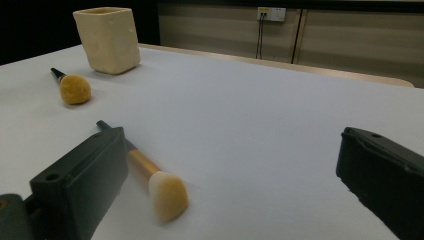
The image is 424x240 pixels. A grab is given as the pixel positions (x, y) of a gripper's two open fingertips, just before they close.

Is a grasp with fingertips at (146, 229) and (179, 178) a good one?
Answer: Yes

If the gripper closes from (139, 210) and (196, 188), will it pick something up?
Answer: Yes

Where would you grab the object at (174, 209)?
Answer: [[137, 210], [199, 191]]

